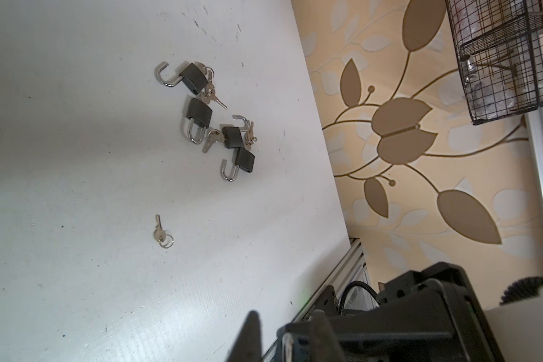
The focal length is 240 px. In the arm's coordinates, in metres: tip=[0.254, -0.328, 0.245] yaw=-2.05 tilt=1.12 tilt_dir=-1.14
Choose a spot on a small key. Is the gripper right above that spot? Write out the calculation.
Small key: pixel (214, 137)
Where the gripper would land: (92, 299)
Error right in the image ≈ 0.103 m
Error up in the image ≈ 0.202 m
Image right, in the arm's axes = (cos(yaw), sin(yaw)) = (cos(-2.05), sin(-2.05)) = (-0.461, -0.887)
Image up, in the arm's axes = (-sin(yaw), cos(yaw)) = (0.887, -0.461)
Move = error right * image right + error up * image up = 0.103 * (-0.461, -0.887) + 0.202 * (0.887, -0.461) = (0.132, -0.184) m
Target = tip + move = (0.254, -0.328) + (0.132, -0.184) = (0.386, -0.512) m
Distance to move = sqrt(0.132^2 + (-0.184)^2) = 0.226 m
Lined up (within 0.02 m)? 0.226 >= 0.02, so no
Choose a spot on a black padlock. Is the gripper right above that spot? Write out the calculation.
Black padlock: pixel (198, 110)
Where the gripper would land: (92, 299)
Error right in the image ≈ 0.068 m
Error up in the image ≈ 0.223 m
Image right, in the arm's axes = (cos(yaw), sin(yaw)) = (cos(-2.05), sin(-2.05)) = (-0.461, -0.887)
Image up, in the arm's axes = (-sin(yaw), cos(yaw)) = (0.887, -0.461)
Move = error right * image right + error up * image up = 0.068 * (-0.461, -0.887) + 0.223 * (0.887, -0.461) = (0.166, -0.163) m
Target = tip + move = (0.254, -0.328) + (0.166, -0.163) = (0.420, -0.491) m
Distance to move = sqrt(0.166^2 + (-0.163)^2) = 0.233 m
Lined up (within 0.02 m)? 0.233 >= 0.02, so no
